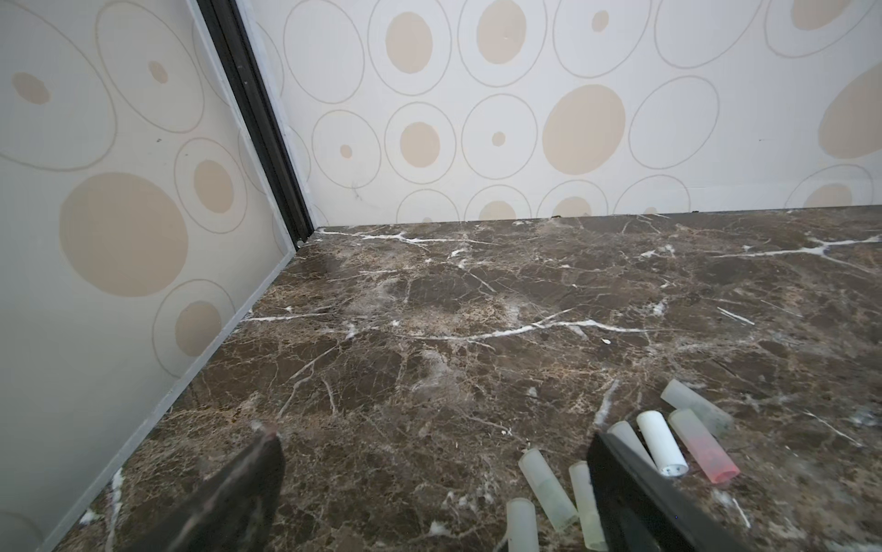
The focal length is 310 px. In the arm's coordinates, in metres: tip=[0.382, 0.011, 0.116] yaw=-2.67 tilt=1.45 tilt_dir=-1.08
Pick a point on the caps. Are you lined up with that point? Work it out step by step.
Caps: pixel (664, 444)
Spot straight below the gripper: below the picture
Offset right in the picture ≈ 0.125 m
Offset up in the picture ≈ 0.049 m
Picture right, in the arm's axes = (cos(yaw), sin(yaw)) = (cos(-2.67), sin(-2.67)) = (-0.891, -0.454)
Picture up, in the arm's axes = (-sin(yaw), cos(yaw)) = (0.454, -0.891)
Move = offset right × picture right + offset up × picture up = 0.125 × (-0.891, -0.454) + 0.049 × (0.454, -0.891) = (-0.089, -0.100) m
New position = tip + move = (0.382, 0.011) + (-0.089, -0.100) = (0.293, -0.089) m
Length of the move = √((-0.089)² + (-0.100)²) = 0.134 m
Lined up (within 0.02 m)? 0.134 ≥ 0.02, so no
